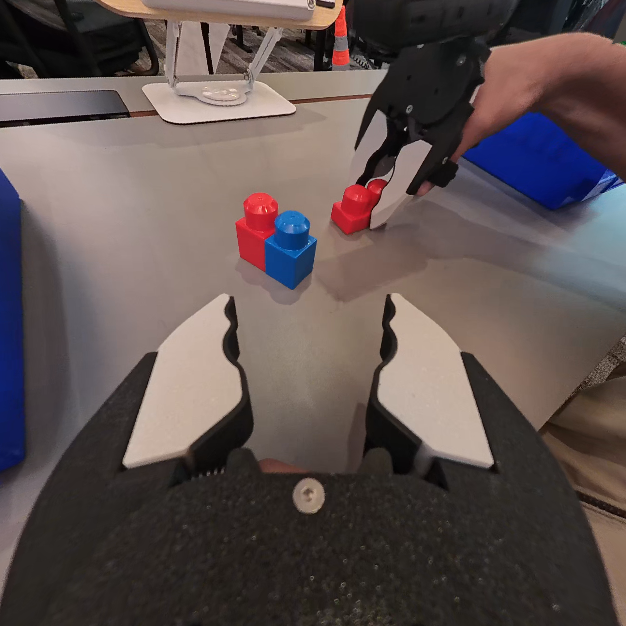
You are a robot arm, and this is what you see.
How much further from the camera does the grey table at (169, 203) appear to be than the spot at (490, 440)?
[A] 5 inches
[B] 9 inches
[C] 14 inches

[B]

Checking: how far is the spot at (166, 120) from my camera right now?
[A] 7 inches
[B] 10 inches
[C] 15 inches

[C]

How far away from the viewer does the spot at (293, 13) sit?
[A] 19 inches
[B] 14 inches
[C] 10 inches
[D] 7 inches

[B]

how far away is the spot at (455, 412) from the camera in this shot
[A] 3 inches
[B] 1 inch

[A]

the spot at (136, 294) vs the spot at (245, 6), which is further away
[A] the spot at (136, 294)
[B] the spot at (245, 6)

[B]

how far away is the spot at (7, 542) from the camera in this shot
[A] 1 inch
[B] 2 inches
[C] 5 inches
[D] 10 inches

[C]

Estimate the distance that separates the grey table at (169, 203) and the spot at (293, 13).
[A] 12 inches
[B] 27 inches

[A]

